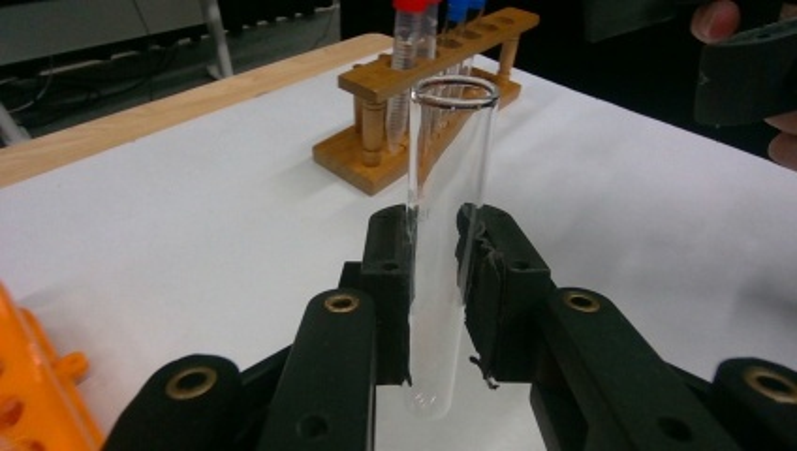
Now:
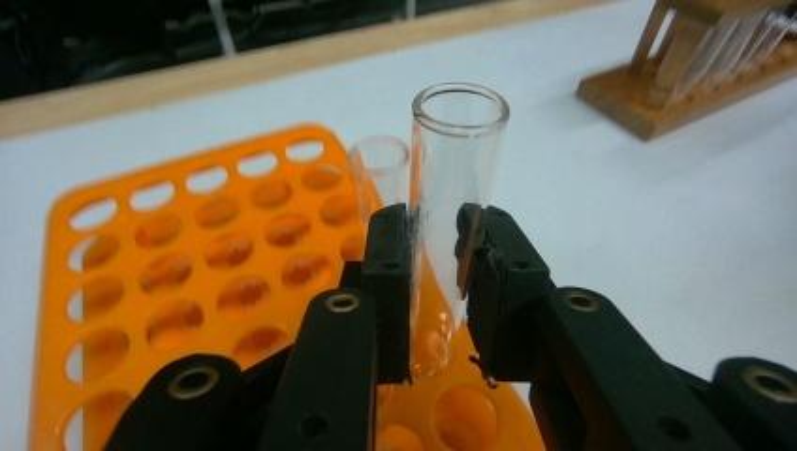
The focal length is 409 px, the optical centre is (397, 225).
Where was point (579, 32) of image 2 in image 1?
[327, 94]
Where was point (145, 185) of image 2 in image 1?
out of view
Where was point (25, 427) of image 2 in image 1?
out of view
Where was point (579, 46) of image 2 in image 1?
[325, 108]
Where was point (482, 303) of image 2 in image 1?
on the gripper
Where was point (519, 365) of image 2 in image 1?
on the gripper
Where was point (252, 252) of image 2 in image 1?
out of view
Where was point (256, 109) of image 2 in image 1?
out of view
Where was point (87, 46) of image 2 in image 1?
out of view
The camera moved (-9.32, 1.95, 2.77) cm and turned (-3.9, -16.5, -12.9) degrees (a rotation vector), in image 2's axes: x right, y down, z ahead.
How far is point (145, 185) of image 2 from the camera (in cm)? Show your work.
Match in image 1: out of view, so can't triangulate
Estimated depth ≈ 17.5 cm
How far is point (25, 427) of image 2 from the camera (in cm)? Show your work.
Match in image 1: out of view, so can't triangulate
Estimated depth ≈ 15.5 cm
